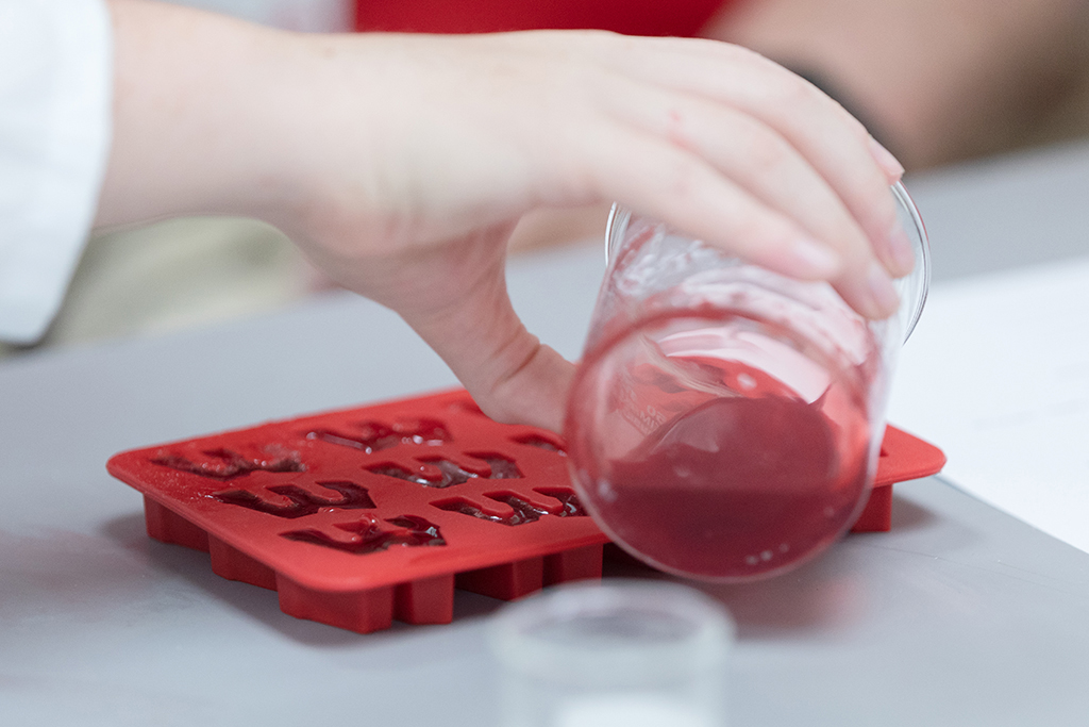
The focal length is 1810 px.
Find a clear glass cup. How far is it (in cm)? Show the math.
Pixel: (727, 402)
Endpoints: (652, 562), (898, 183)
Size in pixels = √((898 - 652)² + (562 - 183)²) = 452 px
Real size ≈ 9.4 cm
Depth = focal length × real size / size in pixels = 1810 × 9.4 / 452 = 37.6 cm
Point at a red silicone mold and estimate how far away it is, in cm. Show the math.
Pixel: (396, 508)
Endpoints: (147, 508), (938, 468)
Size in pixels = √((938 - 147)² + (508 - 468)²) = 792 px
Real size ≈ 18.7 cm
Depth = focal length × real size / size in pixels = 1810 × 18.7 / 792 = 42.7 cm
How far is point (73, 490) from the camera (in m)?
0.49
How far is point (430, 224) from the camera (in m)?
0.40
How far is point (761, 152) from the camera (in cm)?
38.4
